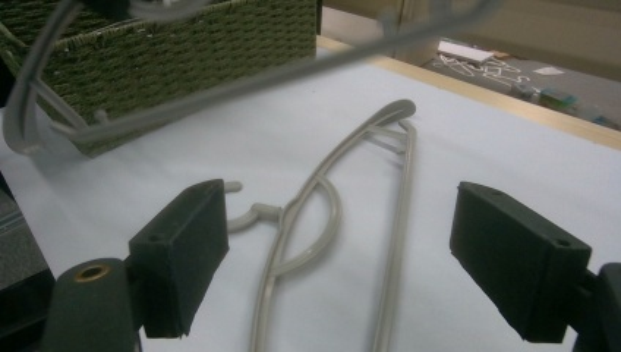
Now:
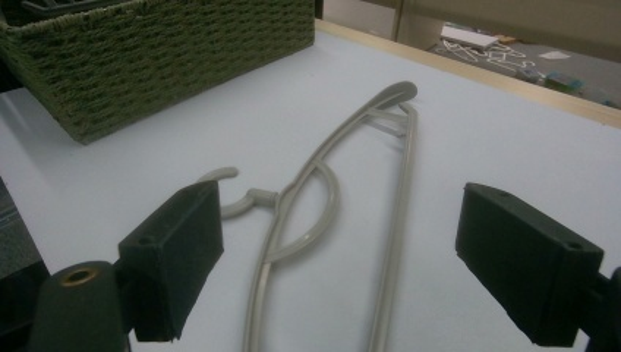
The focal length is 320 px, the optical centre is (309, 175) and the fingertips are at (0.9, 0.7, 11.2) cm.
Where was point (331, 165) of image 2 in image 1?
[333, 180]
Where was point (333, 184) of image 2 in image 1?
[334, 199]
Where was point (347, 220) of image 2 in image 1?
[349, 235]
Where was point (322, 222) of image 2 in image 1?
[325, 236]
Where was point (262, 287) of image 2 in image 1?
[267, 298]
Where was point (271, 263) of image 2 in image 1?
[275, 276]
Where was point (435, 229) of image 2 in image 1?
[434, 243]
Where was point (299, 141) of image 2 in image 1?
[301, 156]
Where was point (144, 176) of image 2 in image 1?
[149, 189]
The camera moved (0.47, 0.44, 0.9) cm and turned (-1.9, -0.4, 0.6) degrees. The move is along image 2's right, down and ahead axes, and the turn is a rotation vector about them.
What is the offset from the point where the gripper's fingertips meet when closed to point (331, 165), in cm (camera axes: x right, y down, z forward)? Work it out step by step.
Same point in image 1: (333, 180)
Lens distortion: small
With the camera's turn undone = (333, 180) rotated by (1.9, 0.4, -0.6) degrees = (335, 169)
Shift in x = 335 - 331 = 4 px, too small to triangulate
Depth by eye ≈ 31.9 cm
Right of the camera = (x - centre x) * depth / focal length = (331 - 309) * 31.9 / 320 = 2.2 cm
Down from the camera = (y - centre y) * depth / focal length = (165 - 175) * 31.9 / 320 = -1.0 cm
Offset = (right, down, depth) - fingertips = (2.2, -1.0, 31.9) - (0.9, 0.7, 11.2) = (1.3, -1.7, 20.7) cm
Between the fingers? no
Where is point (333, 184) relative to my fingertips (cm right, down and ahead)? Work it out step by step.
Same point in image 1: (334, 199)
Lens distortion: small
With the camera's turn undone = (334, 199) rotated by (1.9, 0.4, -0.6) degrees = (336, 188)
Shift in y = 188 - 184 = 4 px, too small to triangulate
Depth by eye ≈ 28.6 cm
Right of the camera = (x - centre x) * depth / focal length = (333 - 309) * 28.6 / 320 = 2.1 cm
Down from the camera = (y - centre y) * depth / focal length = (184 - 175) * 28.6 / 320 = 0.8 cm
Offset = (right, down, depth) - fingertips = (2.1, 0.8, 28.6) - (0.9, 0.7, 11.2) = (1.2, 0.1, 17.4) cm
Between the fingers? no
